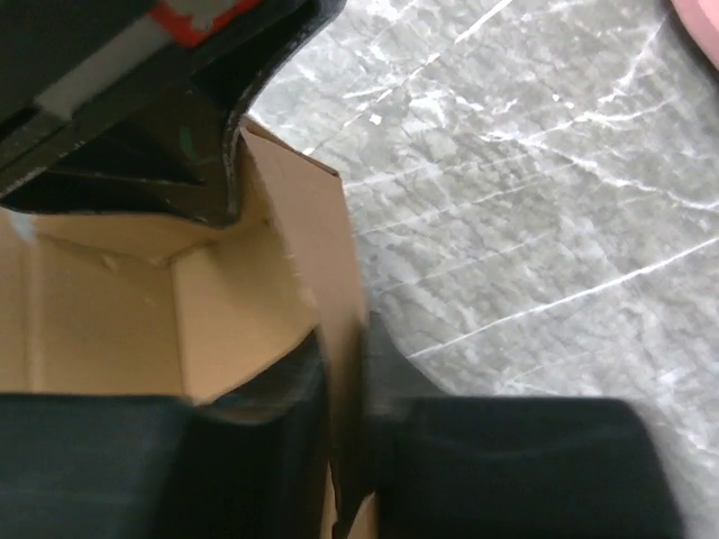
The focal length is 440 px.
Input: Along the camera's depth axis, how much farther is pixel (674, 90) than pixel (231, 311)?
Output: 9.4 centimetres behind.
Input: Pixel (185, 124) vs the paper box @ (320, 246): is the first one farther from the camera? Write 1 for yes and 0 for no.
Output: 0
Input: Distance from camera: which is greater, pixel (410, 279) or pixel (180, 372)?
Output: Pixel (410, 279) lies farther out.
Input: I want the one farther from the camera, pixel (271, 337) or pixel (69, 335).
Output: The farther one is pixel (271, 337).
